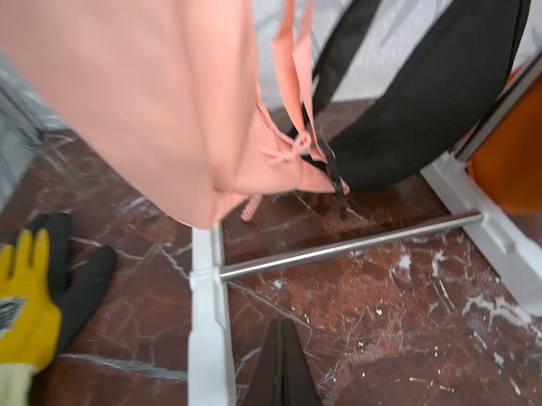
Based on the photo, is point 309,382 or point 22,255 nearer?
point 309,382

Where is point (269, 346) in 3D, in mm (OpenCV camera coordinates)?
(0, 45, 77)

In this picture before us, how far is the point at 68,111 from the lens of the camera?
0.305 feet

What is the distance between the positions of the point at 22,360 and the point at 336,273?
317 millimetres

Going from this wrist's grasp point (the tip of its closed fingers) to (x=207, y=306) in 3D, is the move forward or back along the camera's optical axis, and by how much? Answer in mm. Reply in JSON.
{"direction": "forward", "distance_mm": 134}

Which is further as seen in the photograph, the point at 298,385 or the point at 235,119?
the point at 235,119

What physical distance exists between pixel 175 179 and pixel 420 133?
0.932 ft

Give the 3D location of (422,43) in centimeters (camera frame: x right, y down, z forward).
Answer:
(14.2, -14.0, 20.5)

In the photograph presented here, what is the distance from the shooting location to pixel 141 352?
0.24m

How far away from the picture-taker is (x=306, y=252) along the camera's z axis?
11.01 inches

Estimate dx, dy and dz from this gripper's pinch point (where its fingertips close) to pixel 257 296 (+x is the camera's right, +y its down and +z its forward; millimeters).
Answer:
(-21, 54, 179)

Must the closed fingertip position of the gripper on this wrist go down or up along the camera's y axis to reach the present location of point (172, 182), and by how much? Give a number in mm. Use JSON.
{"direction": "up", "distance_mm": 62}

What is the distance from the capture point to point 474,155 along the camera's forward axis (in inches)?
12.69

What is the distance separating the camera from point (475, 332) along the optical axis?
0.25m

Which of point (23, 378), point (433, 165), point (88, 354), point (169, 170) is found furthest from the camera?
point (433, 165)

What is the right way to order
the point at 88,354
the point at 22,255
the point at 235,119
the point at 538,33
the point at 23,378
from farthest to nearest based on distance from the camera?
the point at 538,33
the point at 22,255
the point at 88,354
the point at 23,378
the point at 235,119

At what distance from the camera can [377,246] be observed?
31.1 cm

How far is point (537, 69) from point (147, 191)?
15.39 inches

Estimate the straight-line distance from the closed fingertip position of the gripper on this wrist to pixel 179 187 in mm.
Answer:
100

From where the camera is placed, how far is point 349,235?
0.32 meters

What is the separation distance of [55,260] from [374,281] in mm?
382

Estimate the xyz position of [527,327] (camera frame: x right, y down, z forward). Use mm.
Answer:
(301, 137, 250)

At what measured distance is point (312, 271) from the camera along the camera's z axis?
0.955ft

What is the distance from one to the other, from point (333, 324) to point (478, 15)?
304 millimetres

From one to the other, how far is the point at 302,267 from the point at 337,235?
6.9cm

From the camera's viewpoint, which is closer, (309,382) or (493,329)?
(309,382)

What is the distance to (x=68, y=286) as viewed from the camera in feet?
0.92
